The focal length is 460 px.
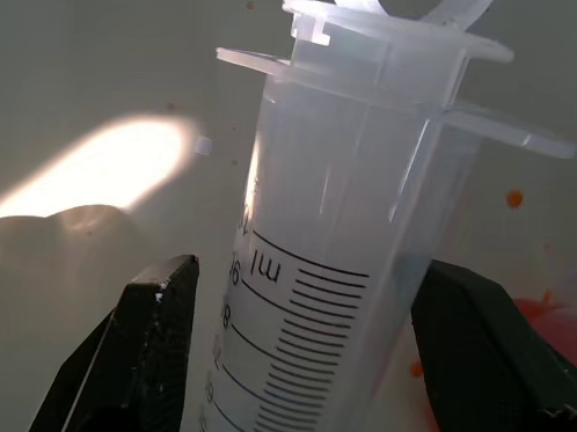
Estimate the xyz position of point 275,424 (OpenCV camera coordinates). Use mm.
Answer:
(-3, 42, 91)

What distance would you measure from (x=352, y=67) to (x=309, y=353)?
1.99 inches

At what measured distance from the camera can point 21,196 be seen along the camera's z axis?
121 millimetres

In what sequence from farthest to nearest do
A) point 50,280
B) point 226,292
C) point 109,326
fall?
point 50,280 > point 226,292 > point 109,326

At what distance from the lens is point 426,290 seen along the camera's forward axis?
9.1 centimetres

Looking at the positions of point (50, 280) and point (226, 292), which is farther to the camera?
point (50, 280)

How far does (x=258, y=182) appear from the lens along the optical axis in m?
0.08

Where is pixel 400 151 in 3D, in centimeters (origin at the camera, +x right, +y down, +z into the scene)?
(1.8, -1.0, 7.5)

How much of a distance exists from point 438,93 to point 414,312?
4.3cm

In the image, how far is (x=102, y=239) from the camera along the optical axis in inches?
5.02

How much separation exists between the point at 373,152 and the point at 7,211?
10.1cm

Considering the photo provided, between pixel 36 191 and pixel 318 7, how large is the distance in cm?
9.2

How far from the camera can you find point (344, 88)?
0.07 meters

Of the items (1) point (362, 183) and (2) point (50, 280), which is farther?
(2) point (50, 280)

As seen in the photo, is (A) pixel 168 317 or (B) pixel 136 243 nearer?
(A) pixel 168 317

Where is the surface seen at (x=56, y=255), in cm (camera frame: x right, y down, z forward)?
(-6.5, 1.1, 12.3)

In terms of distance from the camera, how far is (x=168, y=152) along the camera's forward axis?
13.4 cm

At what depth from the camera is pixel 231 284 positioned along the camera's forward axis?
3.52 inches

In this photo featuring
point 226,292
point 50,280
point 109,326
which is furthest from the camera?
point 50,280

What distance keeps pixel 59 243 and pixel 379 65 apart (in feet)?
0.32

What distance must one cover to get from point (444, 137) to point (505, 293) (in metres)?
0.03

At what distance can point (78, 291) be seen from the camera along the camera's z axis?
12.4cm

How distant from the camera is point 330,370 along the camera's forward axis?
8.6 centimetres
